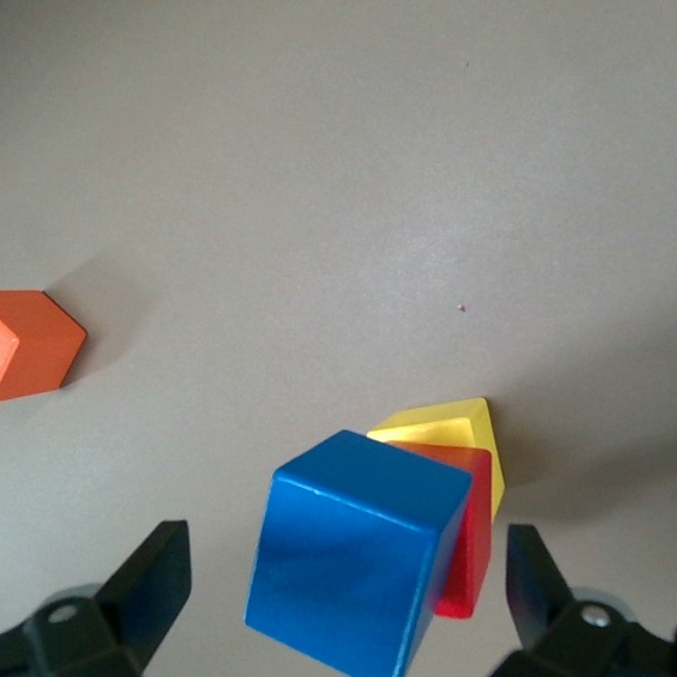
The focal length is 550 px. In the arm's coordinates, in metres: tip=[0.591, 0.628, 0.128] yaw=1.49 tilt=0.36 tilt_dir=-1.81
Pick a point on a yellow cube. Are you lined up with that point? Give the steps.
Yellow cube: at (453, 423)
Going straight down, the gripper lands at: (354, 539)
Offset right in the image: about 0.012 m
Offset up in the image: about 0.019 m
Image right, in the arm's axes = (cos(yaw), sin(yaw)) = (cos(1.49), sin(1.49)) = (0.081, 0.997)
Image up, in the arm's axes = (-sin(yaw), cos(yaw)) = (-0.997, 0.081)
Move = offset right * image right + offset up * image up = 0.012 * (0.081, 0.997) + 0.019 * (-0.997, 0.081) = (-0.018, 0.014) m
New position = tip + move = (0.591, 0.628) + (-0.018, 0.014) = (0.573, 0.642) m
Distance to move = sqrt((-0.018)^2 + 0.014^2) = 0.023 m
Lined up (within 0.02 m)? 0.023 >= 0.02, so no
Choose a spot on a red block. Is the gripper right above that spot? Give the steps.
Red block: at (11, 344)
Going straight down, the gripper lands at: (354, 539)
Offset right in the image: about -0.251 m
Offset up in the image: about 0.050 m
Image right, in the arm's axes = (cos(yaw), sin(yaw)) = (cos(1.49), sin(1.49)) = (0.081, 0.997)
Image up, in the arm's axes = (-sin(yaw), cos(yaw)) = (-0.997, 0.081)
Move = offset right * image right + offset up * image up = -0.251 * (0.081, 0.997) + 0.050 * (-0.997, 0.081) = (-0.070, -0.246) m
New position = tip + move = (0.591, 0.628) + (-0.070, -0.246) = (0.521, 0.382) m
Distance to move = sqrt((-0.070)^2 + (-0.246)^2) = 0.256 m
Lined up (within 0.02 m)? 0.256 >= 0.02, so no
